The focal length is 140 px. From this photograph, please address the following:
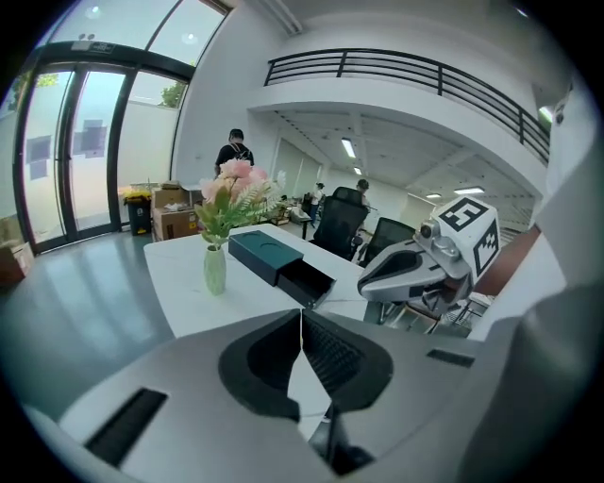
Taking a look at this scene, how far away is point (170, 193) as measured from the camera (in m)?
1.583

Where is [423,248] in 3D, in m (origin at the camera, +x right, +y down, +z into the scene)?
(0.168, 0.012, 0.161)

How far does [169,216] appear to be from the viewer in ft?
4.540

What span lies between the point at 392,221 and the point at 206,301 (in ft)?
5.615

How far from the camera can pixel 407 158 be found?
297.0cm

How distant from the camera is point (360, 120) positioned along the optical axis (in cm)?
213.7

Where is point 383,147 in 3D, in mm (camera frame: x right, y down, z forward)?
(2131, -2371, 2994)

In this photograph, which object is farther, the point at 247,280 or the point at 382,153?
the point at 382,153

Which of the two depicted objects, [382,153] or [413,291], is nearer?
[413,291]

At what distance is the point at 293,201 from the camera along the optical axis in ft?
17.023

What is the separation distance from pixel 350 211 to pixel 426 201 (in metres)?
4.811

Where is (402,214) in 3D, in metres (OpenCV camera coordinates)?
(3.693, -0.907, 4.506)

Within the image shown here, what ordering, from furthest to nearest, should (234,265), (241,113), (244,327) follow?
(241,113) → (234,265) → (244,327)

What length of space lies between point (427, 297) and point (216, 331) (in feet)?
0.788

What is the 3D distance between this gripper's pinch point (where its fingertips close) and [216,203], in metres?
0.236

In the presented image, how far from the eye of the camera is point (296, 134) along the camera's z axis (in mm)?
3808

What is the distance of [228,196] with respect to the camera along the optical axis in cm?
23.6

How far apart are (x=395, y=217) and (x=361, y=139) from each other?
308.1 cm

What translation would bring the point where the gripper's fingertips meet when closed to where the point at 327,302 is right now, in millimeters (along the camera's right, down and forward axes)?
(75, 138, 299)

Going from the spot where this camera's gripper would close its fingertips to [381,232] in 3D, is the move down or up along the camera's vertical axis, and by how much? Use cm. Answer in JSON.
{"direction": "up", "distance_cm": 13.1}

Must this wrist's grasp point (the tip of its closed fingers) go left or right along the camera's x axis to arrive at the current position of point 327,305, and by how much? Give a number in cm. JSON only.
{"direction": "right", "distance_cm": 7.3}

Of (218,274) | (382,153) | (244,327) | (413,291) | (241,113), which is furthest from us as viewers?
(382,153)

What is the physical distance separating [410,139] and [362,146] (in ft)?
4.813

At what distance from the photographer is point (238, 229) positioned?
724mm

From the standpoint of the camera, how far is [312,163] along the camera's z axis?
5.228 m

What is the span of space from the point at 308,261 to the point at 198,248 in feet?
1.468

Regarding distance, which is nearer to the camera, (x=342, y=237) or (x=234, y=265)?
(x=234, y=265)
